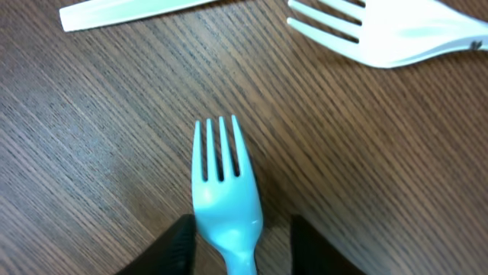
> To line the hand up with the white plastic fork at (226, 198), how far left or right, and how far up or down in centimetres? Return JSON. Count left and up as positive.
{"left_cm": 0.6, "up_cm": 1.0}
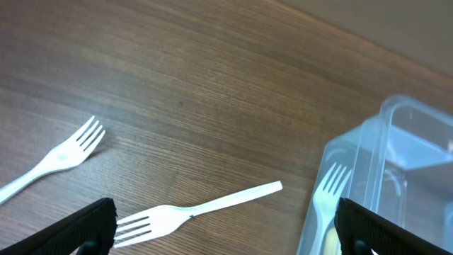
> To line the hand up with the white plastic fork at (165, 217), how far left or right, and how far up or down in centimetres? Return JSON. Count left and up as positive.
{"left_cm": 5.7, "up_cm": -9.9}
